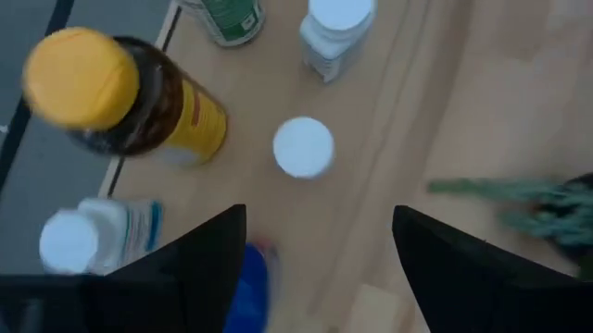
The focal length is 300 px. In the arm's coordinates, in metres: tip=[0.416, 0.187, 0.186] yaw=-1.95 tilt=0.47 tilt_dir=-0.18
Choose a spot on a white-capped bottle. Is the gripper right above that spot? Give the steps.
White-capped bottle: at (303, 146)
Going straight down, the gripper lands at: (328, 210)
Error right in the image ~ -0.015 m
Error up in the image ~ 0.040 m
Image right, in the arm's axes = (cos(yaw), sin(yaw)) = (cos(-1.95), sin(-1.95)) = (-0.370, -0.929)
Image up, in the arm's axes = (-sin(yaw), cos(yaw)) = (0.929, -0.370)
Move = error right * image right + error up * image up = -0.015 * (-0.370, -0.929) + 0.040 * (0.929, -0.370) = (0.043, -0.001) m
Target = tip + move = (0.416, 0.187) + (0.043, -0.001) = (0.459, 0.186) m
Distance to move = sqrt(0.043**2 + (-0.001)**2) = 0.043 m
Lined up (within 0.02 m)? 0.043 >= 0.02, so no
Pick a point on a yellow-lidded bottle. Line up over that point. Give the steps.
Yellow-lidded bottle: at (121, 92)
Going straight down, the gripper lands at: (328, 210)
Error right in the image ~ -0.092 m
Error up in the image ~ 0.056 m
Image right, in the arm's axes = (cos(yaw), sin(yaw)) = (cos(-1.95), sin(-1.95)) = (-0.370, -0.929)
Image up, in the arm's axes = (-sin(yaw), cos(yaw)) = (0.929, -0.370)
Move = error right * image right + error up * image up = -0.092 * (-0.370, -0.929) + 0.056 * (0.929, -0.370) = (0.086, 0.065) m
Target = tip + move = (0.416, 0.187) + (0.086, 0.065) = (0.502, 0.252) m
Distance to move = sqrt(0.086**2 + 0.065**2) = 0.108 m
Lined up to begin with (within 0.02 m)? 0.108 >= 0.02, so no
